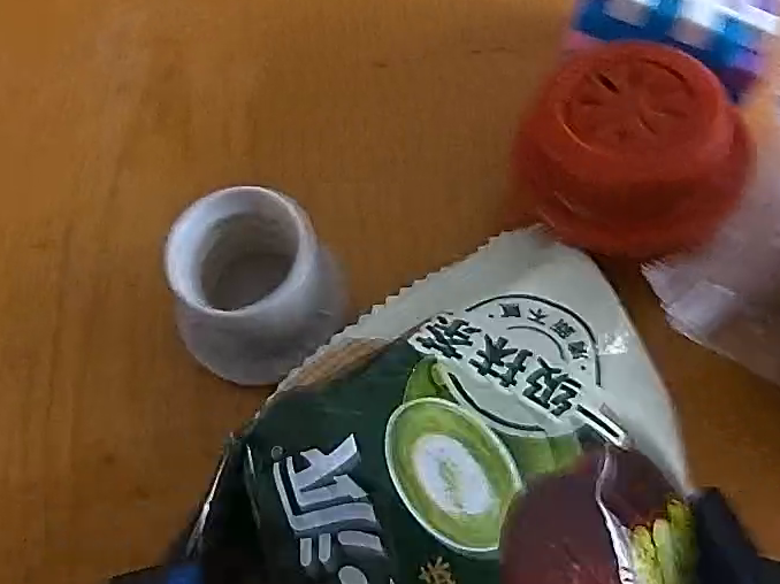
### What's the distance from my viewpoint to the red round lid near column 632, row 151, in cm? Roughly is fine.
The depth is 11 centimetres.

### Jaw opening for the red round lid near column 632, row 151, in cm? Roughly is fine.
Around 4 centimetres across.

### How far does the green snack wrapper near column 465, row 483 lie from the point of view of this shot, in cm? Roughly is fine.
The depth is 8 centimetres.

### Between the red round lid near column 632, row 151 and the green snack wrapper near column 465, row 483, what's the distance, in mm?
Roughly 57 millimetres.

